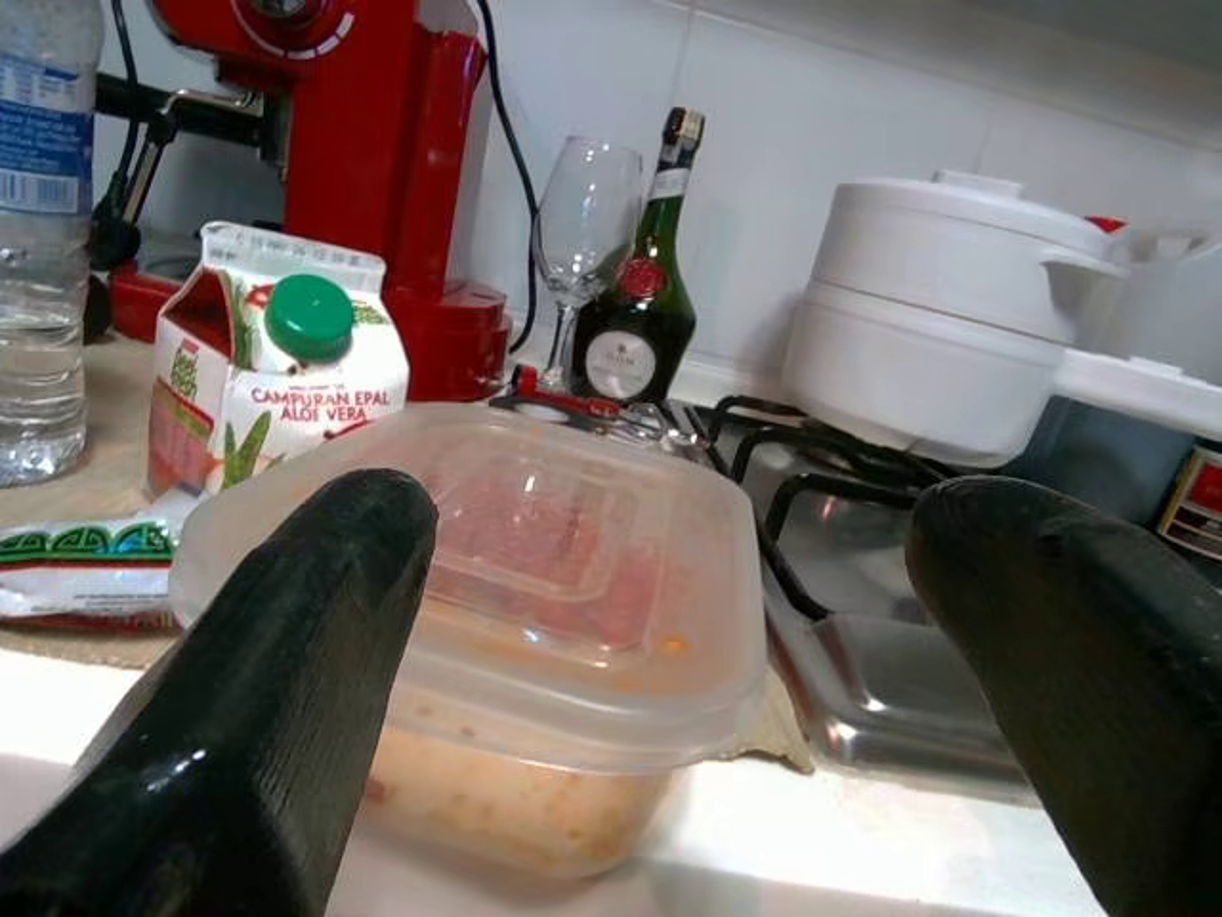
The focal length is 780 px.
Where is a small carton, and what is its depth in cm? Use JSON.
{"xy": [268, 381], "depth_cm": 25.1}
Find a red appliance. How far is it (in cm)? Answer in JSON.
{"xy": [354, 134], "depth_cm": 46.4}
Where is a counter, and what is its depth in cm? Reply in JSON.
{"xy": [802, 851], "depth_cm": 20.0}
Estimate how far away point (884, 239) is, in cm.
50.3
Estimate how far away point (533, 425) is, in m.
0.309
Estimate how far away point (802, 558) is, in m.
0.363
